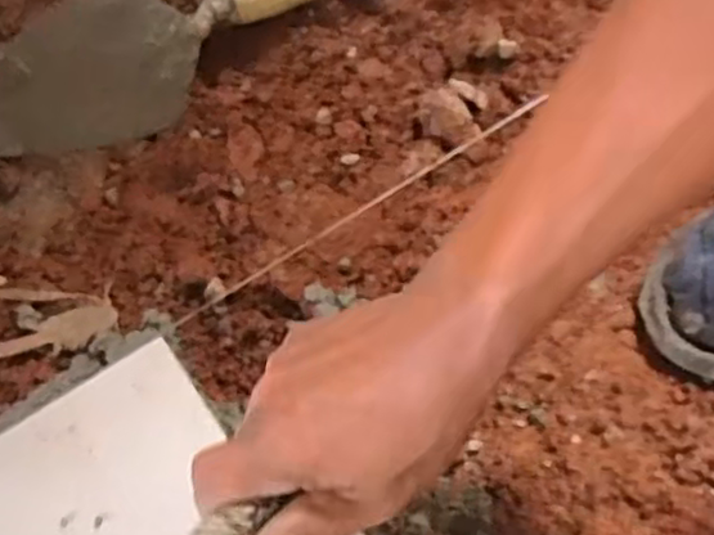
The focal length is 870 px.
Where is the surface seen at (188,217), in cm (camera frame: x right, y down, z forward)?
(-10.1, -3.0, 51.1)

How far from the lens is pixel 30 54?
0.489 m

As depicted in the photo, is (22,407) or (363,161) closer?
(22,407)

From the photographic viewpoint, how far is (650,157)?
29.7 cm

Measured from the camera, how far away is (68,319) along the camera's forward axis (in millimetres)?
465

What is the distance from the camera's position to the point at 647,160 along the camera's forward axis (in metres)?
0.298

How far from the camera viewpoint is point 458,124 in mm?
533

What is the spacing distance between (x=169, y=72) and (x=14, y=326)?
17.4cm

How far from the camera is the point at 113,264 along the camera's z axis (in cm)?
49.0

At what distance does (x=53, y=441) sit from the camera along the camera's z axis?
421mm

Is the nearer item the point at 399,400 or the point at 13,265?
the point at 399,400

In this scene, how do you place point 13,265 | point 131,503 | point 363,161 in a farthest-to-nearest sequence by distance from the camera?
point 363,161, point 13,265, point 131,503

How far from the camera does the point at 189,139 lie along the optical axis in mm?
525

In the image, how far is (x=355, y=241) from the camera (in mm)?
512

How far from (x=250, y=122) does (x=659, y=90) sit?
0.286 metres

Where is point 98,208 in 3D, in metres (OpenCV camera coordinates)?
(-0.154, -0.035, 0.504)

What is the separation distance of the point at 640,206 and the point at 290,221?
248 millimetres

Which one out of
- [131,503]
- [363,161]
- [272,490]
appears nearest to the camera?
[272,490]

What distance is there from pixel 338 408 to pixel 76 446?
0.589ft

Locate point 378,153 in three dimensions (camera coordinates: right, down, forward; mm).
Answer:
(12, -68, 528)

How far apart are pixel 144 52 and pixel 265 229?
126 millimetres

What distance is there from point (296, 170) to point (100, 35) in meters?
0.138
